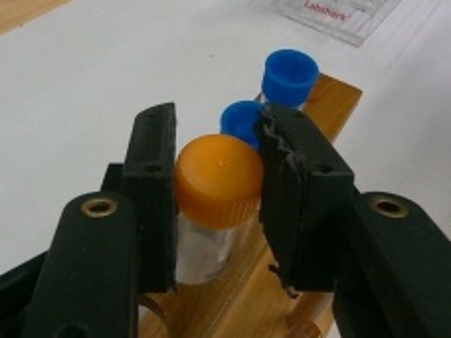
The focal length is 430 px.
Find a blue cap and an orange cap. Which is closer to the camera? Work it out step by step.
Blue cap: at (293, 72), depth ≈ 13.2 cm
Orange cap: at (220, 163), depth ≈ 9.1 cm
Depths: 9.1 < 13.2
Closer: orange cap
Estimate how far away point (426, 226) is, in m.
0.060
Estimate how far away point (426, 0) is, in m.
0.413
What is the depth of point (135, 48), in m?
0.343
